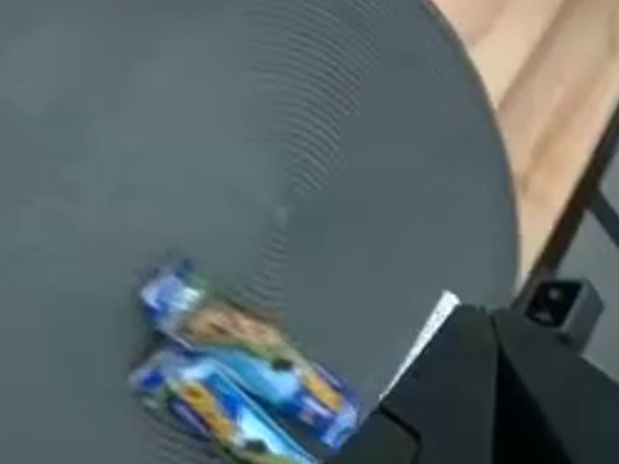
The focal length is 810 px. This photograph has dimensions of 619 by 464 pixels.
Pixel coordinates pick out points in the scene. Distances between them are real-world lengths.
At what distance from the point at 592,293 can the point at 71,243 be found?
332 mm

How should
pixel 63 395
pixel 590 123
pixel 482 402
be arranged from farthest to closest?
pixel 590 123
pixel 63 395
pixel 482 402

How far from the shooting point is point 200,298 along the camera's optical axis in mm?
417

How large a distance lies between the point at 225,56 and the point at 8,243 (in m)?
0.149

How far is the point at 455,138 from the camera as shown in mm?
542

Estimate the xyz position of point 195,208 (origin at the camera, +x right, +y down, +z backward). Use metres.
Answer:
(-0.056, -0.012, -0.428)

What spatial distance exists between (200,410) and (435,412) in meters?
0.338

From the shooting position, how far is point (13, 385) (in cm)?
37.2

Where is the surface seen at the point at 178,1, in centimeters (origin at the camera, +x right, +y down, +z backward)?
(-6.7, -12.1, -43.4)

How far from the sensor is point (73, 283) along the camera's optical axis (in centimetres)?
39.1

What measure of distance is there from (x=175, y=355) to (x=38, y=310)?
2.53 inches

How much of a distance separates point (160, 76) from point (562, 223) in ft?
1.083

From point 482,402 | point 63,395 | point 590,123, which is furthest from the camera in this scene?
point 590,123

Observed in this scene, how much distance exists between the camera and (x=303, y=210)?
0.465 m

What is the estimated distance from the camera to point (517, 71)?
1.919ft

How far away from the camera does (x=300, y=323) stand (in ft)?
1.500

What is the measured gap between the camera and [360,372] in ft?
1.569

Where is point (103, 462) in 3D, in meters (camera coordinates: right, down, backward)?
(-0.093, 0.106, -0.391)

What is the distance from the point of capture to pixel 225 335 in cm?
40.8

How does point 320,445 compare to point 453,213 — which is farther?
point 453,213

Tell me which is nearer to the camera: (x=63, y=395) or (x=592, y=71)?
(x=63, y=395)

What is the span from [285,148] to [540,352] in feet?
1.258

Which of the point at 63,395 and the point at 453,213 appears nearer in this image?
the point at 63,395
